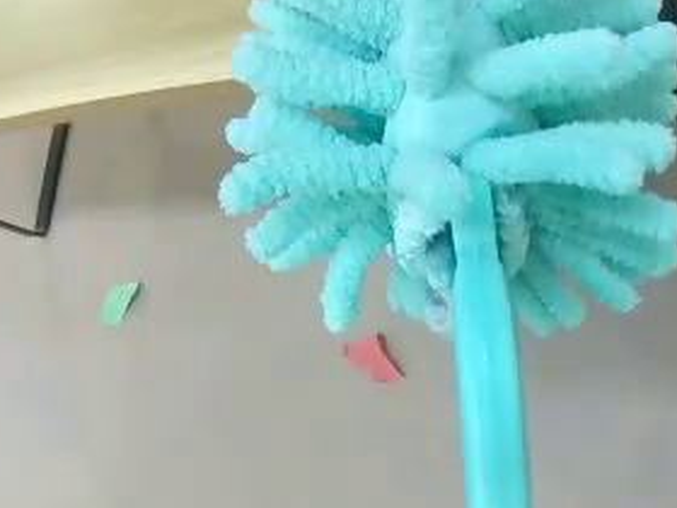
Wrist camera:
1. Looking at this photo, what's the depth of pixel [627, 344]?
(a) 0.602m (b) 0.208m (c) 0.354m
c
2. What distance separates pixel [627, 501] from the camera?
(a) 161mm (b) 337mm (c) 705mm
b
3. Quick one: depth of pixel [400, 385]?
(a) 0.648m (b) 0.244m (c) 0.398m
c
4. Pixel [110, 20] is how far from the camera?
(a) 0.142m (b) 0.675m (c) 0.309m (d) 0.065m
c
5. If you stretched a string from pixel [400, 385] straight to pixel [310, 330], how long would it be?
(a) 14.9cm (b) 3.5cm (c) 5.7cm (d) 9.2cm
c
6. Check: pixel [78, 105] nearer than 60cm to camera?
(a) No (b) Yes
b
